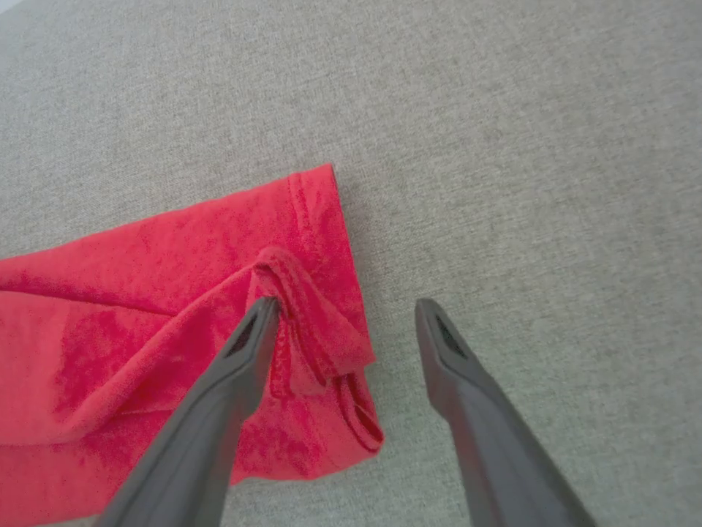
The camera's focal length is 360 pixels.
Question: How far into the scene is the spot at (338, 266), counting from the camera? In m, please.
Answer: About 0.127 metres from the camera.

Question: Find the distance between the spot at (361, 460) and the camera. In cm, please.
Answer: That's 12.0 centimetres.

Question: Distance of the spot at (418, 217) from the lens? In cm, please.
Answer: The depth is 13.8 centimetres.

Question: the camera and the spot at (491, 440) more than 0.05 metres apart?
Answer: Yep.

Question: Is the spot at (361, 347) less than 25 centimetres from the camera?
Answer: Yep.

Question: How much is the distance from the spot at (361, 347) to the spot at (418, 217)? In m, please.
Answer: Close to 0.054 metres.

